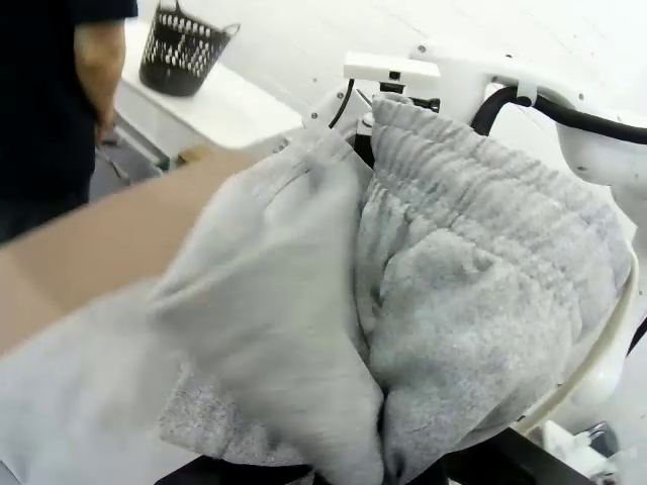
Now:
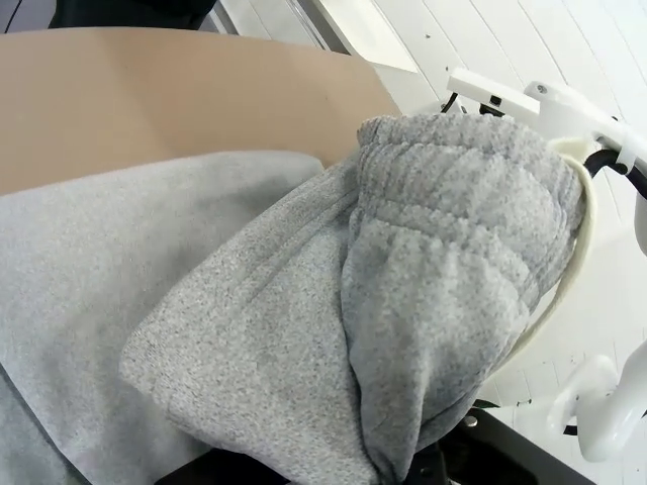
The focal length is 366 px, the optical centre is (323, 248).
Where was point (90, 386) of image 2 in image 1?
[50, 465]
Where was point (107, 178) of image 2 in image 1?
[31, 350]
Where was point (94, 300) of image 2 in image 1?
[41, 420]
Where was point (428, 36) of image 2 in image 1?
[315, 79]
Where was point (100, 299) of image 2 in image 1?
[44, 418]
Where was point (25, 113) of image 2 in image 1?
out of view
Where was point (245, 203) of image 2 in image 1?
[121, 333]
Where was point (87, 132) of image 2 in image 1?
[12, 328]
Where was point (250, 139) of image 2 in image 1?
[117, 285]
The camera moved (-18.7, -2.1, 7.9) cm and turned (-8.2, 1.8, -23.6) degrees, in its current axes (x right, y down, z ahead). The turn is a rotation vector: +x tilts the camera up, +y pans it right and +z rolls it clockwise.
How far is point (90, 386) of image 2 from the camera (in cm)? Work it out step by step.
Match in image 1: (50, 465)
Lens distortion: too large to triangulate
Depth ~ 14.8 cm
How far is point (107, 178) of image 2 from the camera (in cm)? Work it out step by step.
Match in image 1: (31, 350)
Lens distortion: too large to triangulate
Depth ~ 19.4 cm
